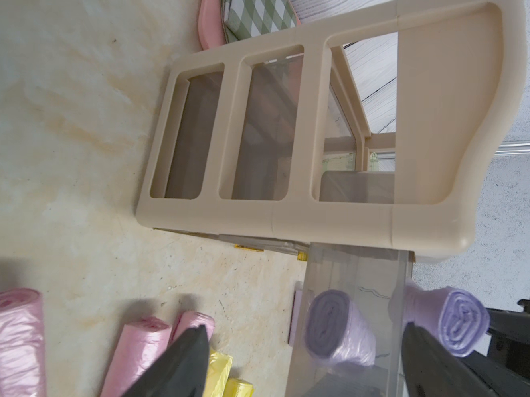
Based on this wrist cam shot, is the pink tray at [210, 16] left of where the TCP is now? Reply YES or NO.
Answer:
YES
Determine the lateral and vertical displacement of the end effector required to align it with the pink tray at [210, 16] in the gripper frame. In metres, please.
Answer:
It's 0.101 metres left and 0.108 metres up in the gripper's frame.
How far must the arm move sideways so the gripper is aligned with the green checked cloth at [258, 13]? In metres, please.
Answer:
0.056 metres left, more or less.
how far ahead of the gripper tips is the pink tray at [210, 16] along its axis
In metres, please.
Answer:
0.300 metres in the pointing direction.
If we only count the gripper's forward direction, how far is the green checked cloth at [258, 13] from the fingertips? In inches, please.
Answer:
About 15.4 inches.
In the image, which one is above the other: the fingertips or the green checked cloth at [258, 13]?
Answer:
In the image, the green checked cloth at [258, 13] is above the fingertips.
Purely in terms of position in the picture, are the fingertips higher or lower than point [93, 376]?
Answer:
The fingertips are higher in the picture.
